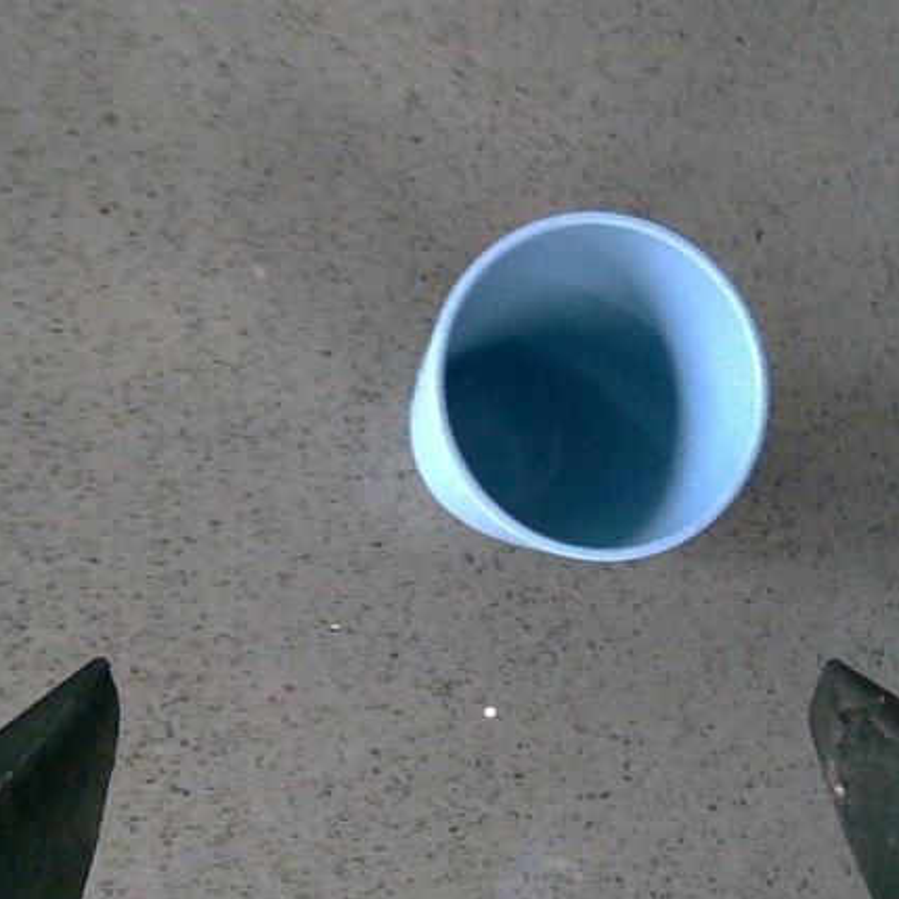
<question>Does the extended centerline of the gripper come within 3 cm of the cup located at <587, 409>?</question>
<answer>no</answer>
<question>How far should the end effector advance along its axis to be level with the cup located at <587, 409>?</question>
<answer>17.7 cm</answer>
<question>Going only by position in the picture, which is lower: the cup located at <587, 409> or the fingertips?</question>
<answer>the fingertips</answer>
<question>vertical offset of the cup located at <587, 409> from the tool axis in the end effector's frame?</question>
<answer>down: 3.8 cm</answer>
